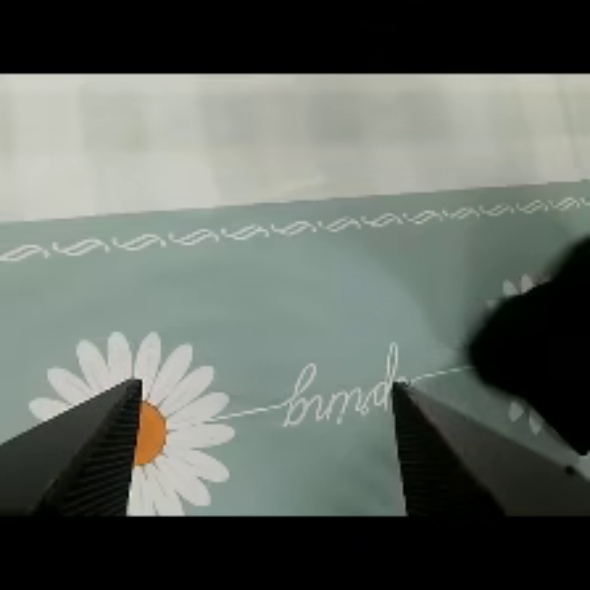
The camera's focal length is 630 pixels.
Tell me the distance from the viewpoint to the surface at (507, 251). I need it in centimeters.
~48.6 centimetres
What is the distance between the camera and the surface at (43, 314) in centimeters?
~36.1 centimetres
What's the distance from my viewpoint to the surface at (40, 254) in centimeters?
~36.7 centimetres
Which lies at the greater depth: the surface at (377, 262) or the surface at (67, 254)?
the surface at (377, 262)
